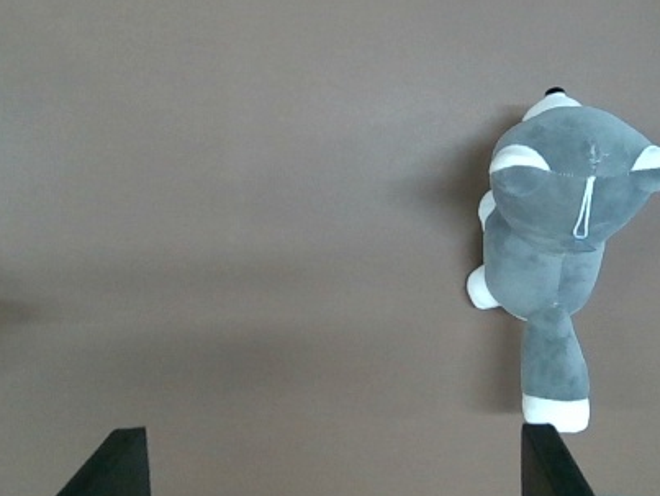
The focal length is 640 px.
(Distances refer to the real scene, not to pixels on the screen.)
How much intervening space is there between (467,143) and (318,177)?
143 millimetres

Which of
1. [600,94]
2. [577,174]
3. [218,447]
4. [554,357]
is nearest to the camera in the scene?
[577,174]

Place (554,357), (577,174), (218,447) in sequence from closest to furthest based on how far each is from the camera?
(577,174)
(554,357)
(218,447)

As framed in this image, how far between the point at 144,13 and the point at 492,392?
1.570 ft

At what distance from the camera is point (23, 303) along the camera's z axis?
0.61 meters

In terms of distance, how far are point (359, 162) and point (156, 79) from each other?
7.93 inches

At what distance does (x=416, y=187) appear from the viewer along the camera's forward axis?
1.924ft

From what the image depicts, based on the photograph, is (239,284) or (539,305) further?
(239,284)

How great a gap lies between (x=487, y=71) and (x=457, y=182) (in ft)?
0.35

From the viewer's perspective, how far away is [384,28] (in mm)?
572

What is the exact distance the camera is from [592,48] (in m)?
0.57

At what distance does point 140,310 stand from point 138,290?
18 mm

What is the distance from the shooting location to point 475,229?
0.59 m

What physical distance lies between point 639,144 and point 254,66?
33.9cm

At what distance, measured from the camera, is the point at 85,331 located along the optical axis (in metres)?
0.61

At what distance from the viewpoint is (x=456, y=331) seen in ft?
1.96

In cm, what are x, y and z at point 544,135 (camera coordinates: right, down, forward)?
(15.3, -8.1, 43.8)

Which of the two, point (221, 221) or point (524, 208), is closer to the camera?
point (524, 208)

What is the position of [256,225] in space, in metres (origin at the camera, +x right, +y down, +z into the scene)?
(-0.067, -0.022, 0.595)

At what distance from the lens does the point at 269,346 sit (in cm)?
60.6

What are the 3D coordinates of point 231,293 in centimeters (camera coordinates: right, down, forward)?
(-9.0, 4.2, 60.3)

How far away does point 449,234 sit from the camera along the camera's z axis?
23.22 inches
